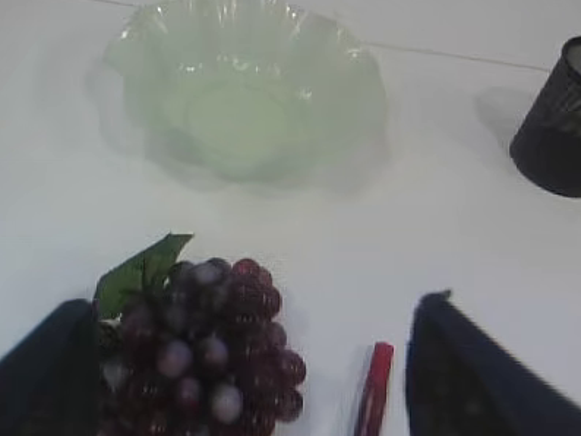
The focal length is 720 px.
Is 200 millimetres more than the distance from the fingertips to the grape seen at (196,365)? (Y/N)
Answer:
N
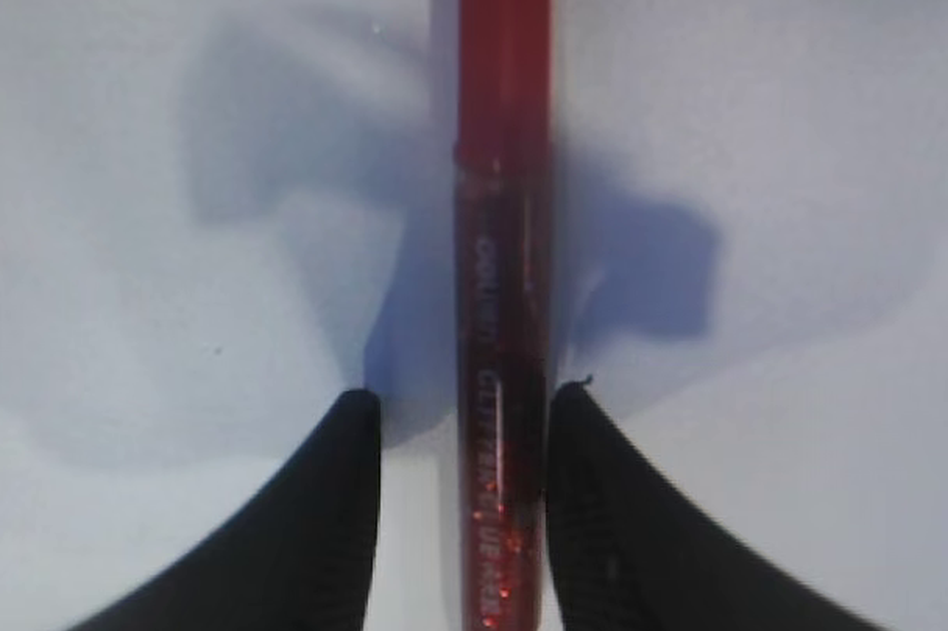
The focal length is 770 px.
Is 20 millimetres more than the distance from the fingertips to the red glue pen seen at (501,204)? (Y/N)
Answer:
N
